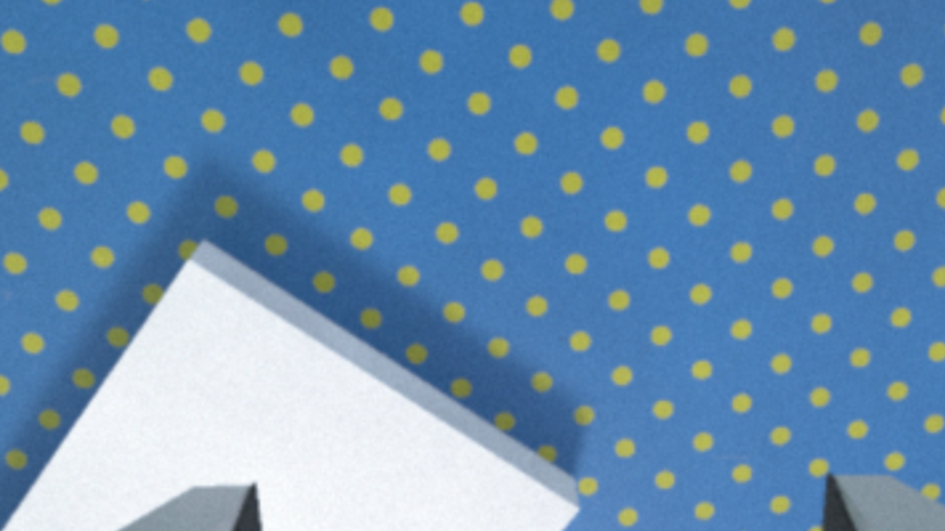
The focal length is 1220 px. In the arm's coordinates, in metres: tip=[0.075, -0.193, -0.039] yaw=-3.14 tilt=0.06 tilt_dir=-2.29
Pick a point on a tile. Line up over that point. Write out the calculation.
Tile: pixel (343, 511)
Going straight down, the gripper lands at: (529, 369)
Offset right in the image ≈ -0.027 m
Offset up in the image ≈ -0.017 m
Image right, in the arm's axes = (cos(yaw), sin(yaw)) = (cos(-3.14), sin(-3.14)) = (-1.000, -0.002)
Image up, in the arm's axes = (-sin(yaw), cos(yaw)) = (0.002, -1.000)
Move = offset right · image right + offset up · image up = -0.027 · (-1.000, -0.002) + (-0.017) · (0.002, -1.000) = (0.027, 0.017) m
New position = tip + move = (0.075, -0.193) + (0.027, 0.017) = (0.102, -0.176) m
Length of the move = √(0.027² + 0.017²) = 0.032 m
Lined up already (within 0.02 m)? 0.032 ≥ 0.02, so no
